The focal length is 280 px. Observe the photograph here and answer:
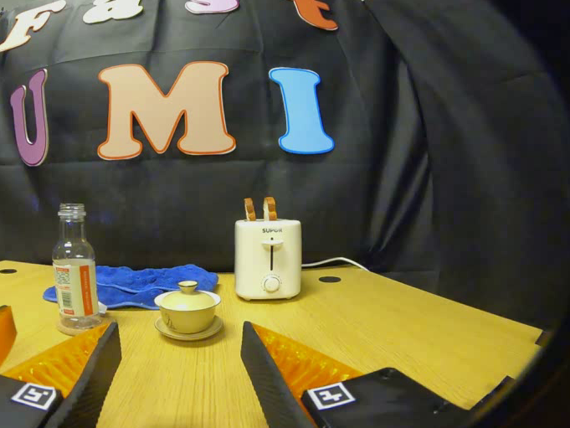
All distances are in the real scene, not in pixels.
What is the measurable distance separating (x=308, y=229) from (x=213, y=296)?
44.7 centimetres

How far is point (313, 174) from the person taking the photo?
2.416 feet

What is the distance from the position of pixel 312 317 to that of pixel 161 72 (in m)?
0.757

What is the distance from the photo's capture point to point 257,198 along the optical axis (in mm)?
707

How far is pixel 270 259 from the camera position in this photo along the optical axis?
1.599 feet

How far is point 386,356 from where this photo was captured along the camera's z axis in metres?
0.278

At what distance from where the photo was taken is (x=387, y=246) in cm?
81.9

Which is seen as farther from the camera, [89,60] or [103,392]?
[89,60]

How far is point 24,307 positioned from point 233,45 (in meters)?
0.926

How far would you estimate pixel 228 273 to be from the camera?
719mm

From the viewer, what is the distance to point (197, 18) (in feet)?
2.014

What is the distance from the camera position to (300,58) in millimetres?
720

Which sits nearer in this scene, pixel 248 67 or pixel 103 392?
pixel 103 392

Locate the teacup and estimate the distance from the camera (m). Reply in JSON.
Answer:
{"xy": [189, 310], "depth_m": 0.293}

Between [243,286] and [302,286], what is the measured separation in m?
0.166

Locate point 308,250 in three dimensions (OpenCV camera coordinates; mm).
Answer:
(71, 115, 763)

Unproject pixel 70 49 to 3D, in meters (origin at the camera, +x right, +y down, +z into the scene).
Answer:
(-0.602, -0.618, 0.479)

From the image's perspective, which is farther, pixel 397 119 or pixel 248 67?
pixel 397 119

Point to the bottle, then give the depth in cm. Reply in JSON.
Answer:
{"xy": [75, 270], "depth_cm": 25.5}
